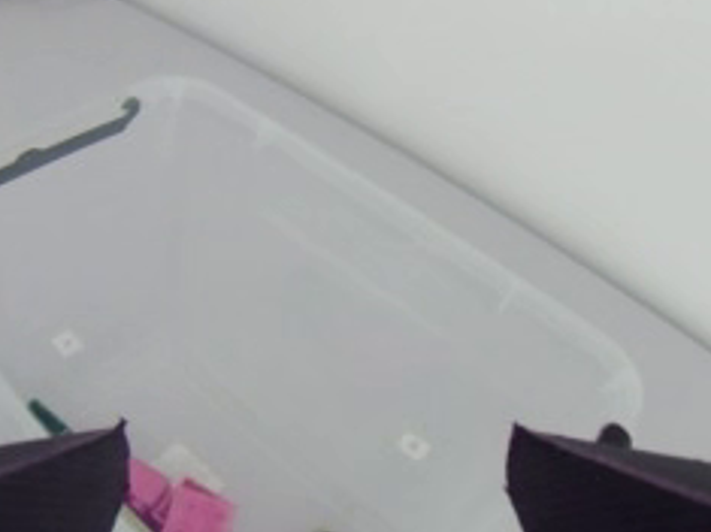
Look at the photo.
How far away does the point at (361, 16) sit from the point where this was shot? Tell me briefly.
From the lens, the point at (361, 16) is about 63.2 centimetres away.

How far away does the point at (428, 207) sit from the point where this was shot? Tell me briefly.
From the lens, the point at (428, 207) is about 60.3 centimetres away.

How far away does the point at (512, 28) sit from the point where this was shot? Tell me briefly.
From the lens, the point at (512, 28) is about 54.7 centimetres away.

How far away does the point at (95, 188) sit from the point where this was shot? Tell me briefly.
From the lens, the point at (95, 188) is about 33.7 centimetres away.

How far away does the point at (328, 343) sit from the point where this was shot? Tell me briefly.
From the lens, the point at (328, 343) is about 34.5 centimetres away.

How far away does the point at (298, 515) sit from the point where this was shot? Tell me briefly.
From the lens, the point at (298, 515) is about 36.8 centimetres away.

